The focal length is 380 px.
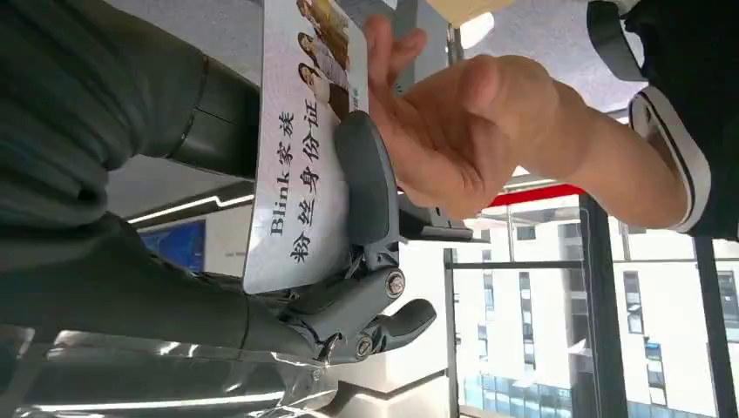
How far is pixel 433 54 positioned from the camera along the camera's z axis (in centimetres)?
140.0

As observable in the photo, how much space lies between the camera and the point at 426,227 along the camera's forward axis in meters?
1.158

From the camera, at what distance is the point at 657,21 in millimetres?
658

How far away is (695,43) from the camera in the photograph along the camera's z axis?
60.3 centimetres
